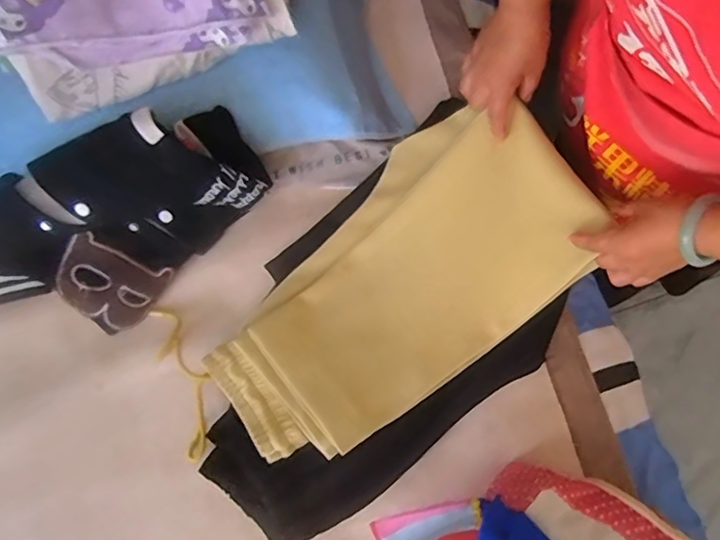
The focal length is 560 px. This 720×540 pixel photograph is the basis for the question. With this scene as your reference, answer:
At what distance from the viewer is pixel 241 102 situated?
2.340 feet

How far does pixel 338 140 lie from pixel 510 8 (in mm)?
289

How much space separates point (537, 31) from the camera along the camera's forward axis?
52.3 centimetres

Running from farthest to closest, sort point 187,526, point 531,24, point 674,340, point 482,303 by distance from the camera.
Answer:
point 674,340
point 187,526
point 482,303
point 531,24

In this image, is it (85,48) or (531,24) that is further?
(85,48)

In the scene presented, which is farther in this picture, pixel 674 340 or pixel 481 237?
pixel 674 340

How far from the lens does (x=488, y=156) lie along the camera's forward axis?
0.629m

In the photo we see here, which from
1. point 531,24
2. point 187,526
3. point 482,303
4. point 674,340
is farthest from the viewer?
point 674,340

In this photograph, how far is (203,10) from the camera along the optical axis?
63.9 centimetres

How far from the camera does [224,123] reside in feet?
2.309

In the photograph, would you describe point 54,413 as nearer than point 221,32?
No

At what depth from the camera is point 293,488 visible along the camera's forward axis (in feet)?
2.189

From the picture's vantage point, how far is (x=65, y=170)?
0.680m

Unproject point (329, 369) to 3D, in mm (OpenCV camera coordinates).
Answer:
(-33, 115, 653)

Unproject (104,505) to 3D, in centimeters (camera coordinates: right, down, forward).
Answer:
(-31.1, 28.9, 72.3)

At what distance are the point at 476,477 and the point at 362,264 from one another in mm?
295

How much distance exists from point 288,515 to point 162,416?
0.210m

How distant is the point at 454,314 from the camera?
2.122 feet

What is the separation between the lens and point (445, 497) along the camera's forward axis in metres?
0.668

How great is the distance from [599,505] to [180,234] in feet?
1.920

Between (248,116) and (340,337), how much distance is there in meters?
0.298

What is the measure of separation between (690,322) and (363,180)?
85.7cm

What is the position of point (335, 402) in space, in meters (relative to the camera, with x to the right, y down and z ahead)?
(-0.025, 0.150, 0.638)
